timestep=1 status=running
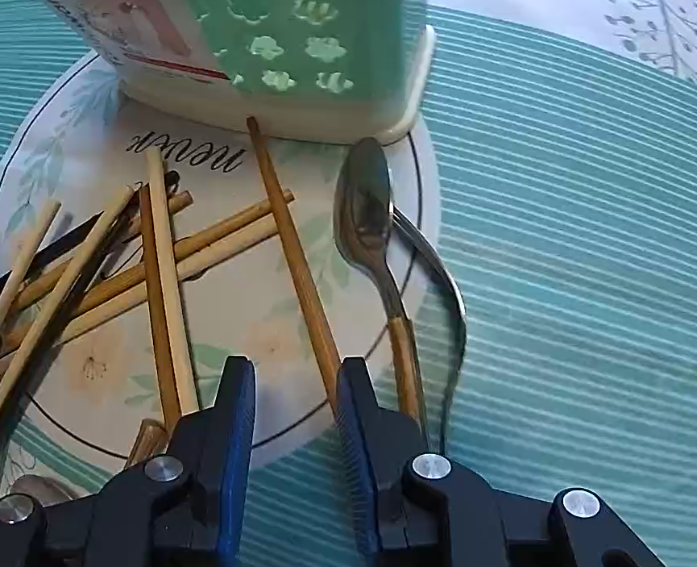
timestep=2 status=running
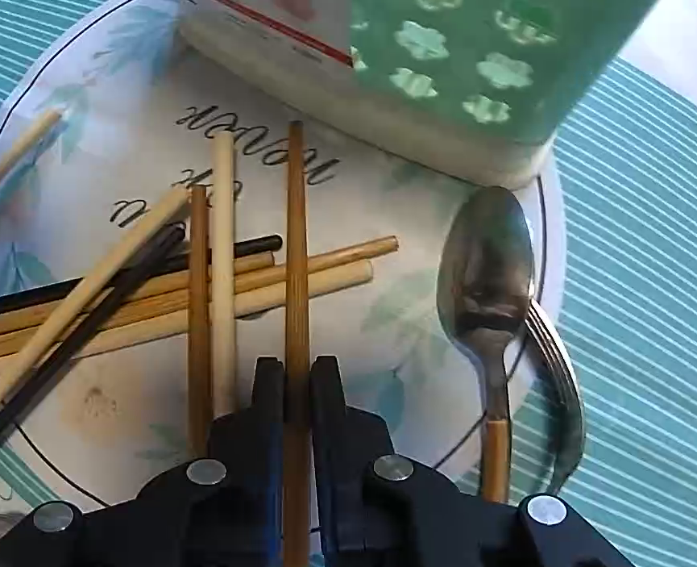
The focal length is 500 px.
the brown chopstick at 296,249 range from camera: 15 cm
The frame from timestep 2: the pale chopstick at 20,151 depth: 16 cm
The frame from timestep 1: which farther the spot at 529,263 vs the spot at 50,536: the spot at 529,263
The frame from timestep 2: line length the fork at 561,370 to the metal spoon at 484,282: 4 cm
